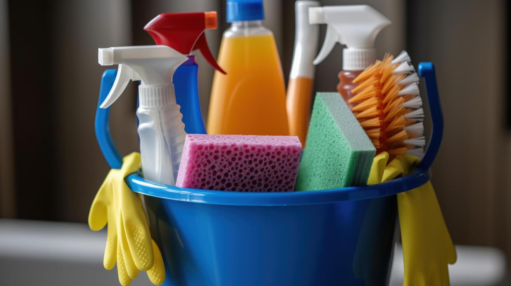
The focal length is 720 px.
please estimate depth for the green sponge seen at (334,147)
Approximately 692 millimeters.
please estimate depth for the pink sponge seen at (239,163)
Approximately 674 millimeters.
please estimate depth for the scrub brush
Approximately 753 millimeters.
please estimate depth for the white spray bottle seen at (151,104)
Approximately 724 millimeters.
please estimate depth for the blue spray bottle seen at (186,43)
Approximately 766 millimeters.
